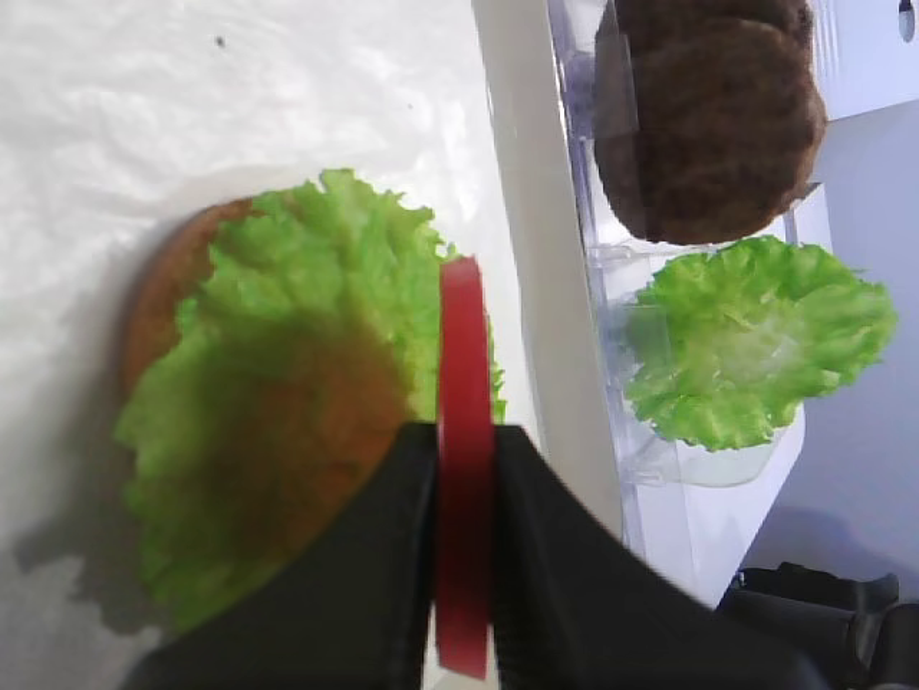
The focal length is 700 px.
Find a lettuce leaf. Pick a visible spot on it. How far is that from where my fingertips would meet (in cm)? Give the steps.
Where the fingertips would meet: at (467, 474), depth ≈ 12.1 cm
Lettuce leaf: at (773, 327), depth ≈ 30.7 cm
Ahead = object depth - fingertip depth = 30.7 - 12.1 = 18.6 cm
Right of the fingertips ≈ 13.4 cm
Down from the fingertips ≈ -2.2 cm
Straight-line distance = √(ahead² + right² + down²) = √(18.6² + 13.4² + (-2.2)²) = 23.0 cm
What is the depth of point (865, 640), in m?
0.422
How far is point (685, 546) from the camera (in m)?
0.328
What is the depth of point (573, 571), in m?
0.073
